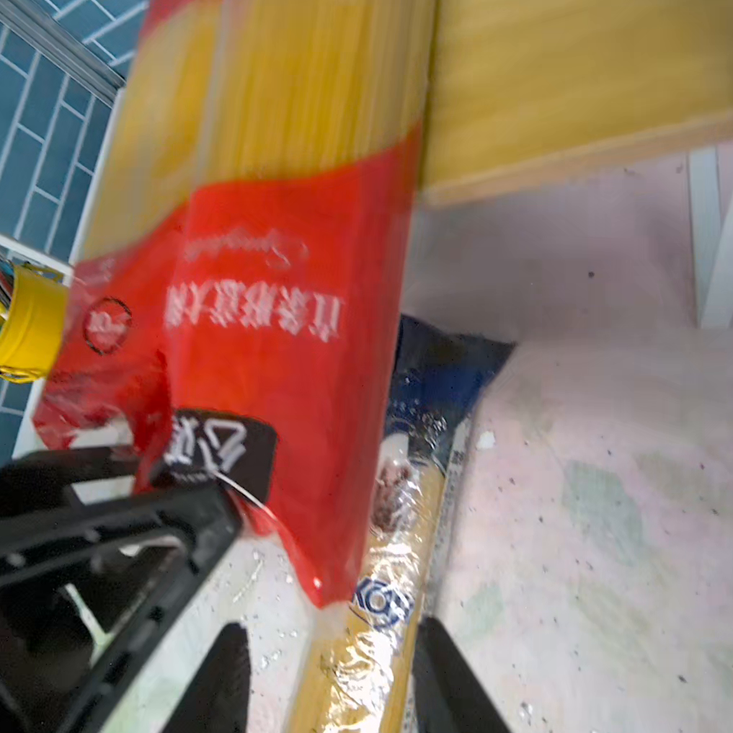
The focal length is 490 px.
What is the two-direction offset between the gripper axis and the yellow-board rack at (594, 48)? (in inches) Right 3.2in / up 4.0in.
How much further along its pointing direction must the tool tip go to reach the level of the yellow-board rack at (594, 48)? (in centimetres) 10.7cm.
